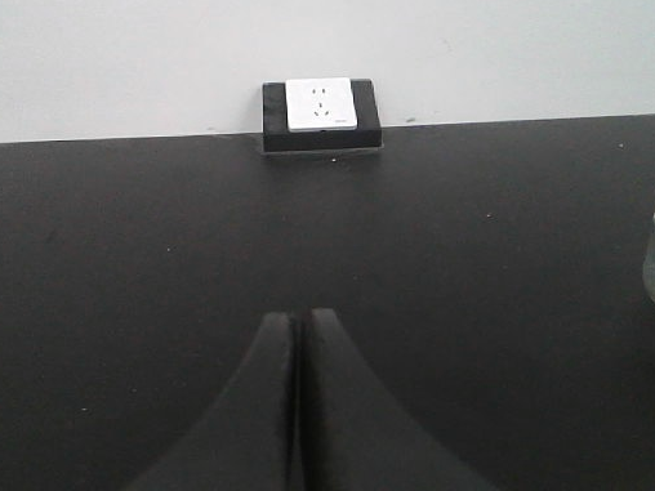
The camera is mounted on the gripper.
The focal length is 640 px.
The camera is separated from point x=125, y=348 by 16.6 inches.
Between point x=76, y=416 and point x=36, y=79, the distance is 22.9 inches.
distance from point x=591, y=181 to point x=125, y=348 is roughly 19.8 inches
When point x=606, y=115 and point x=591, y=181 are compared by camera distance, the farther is point x=606, y=115.
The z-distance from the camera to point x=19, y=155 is 30.5 inches.
